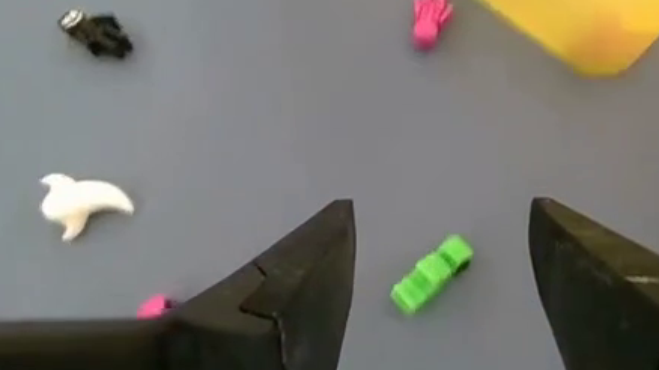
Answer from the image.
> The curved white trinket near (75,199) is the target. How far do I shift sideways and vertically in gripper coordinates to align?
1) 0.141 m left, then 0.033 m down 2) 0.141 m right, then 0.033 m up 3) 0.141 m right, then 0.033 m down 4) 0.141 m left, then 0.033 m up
1
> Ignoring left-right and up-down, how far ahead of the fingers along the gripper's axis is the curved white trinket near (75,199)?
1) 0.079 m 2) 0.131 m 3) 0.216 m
1
